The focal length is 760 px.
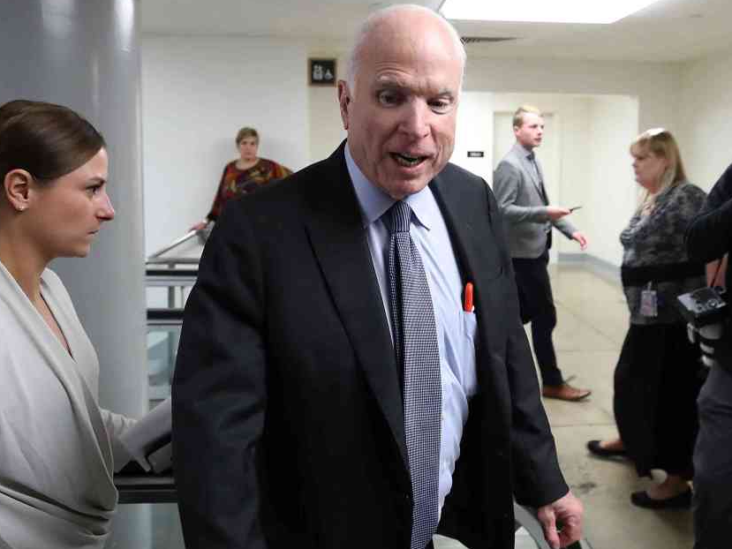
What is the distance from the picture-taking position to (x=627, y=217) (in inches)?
381

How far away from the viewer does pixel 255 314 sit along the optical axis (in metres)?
1.07

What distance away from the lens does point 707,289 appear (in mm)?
2170

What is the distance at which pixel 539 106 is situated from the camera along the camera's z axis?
10.9m

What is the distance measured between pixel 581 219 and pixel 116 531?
32.8ft

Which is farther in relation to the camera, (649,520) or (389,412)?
(649,520)

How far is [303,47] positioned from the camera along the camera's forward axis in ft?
25.7

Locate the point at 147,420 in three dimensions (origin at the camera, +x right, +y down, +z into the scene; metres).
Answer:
(-0.38, 0.25, 1.34)

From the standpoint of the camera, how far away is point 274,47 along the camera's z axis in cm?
780

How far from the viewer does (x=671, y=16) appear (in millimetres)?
6141

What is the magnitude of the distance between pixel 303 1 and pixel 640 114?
497cm

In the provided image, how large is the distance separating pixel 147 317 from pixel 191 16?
4.35 m

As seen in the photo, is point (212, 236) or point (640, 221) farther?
point (640, 221)

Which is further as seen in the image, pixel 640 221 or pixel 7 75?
pixel 640 221

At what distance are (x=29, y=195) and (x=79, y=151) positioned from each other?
105 millimetres

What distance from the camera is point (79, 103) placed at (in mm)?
2142

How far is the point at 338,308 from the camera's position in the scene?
3.57 ft

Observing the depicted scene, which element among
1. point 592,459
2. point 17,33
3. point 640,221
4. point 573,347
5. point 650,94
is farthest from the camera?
point 650,94

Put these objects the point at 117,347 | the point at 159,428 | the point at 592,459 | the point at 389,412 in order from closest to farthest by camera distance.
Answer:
the point at 389,412, the point at 159,428, the point at 117,347, the point at 592,459

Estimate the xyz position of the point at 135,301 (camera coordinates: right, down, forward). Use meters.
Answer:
(-0.73, 0.09, 2.46)

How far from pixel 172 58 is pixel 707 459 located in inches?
271

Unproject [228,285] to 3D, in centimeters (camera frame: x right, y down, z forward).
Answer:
(-19, 2, 106)

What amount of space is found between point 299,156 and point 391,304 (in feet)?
22.5
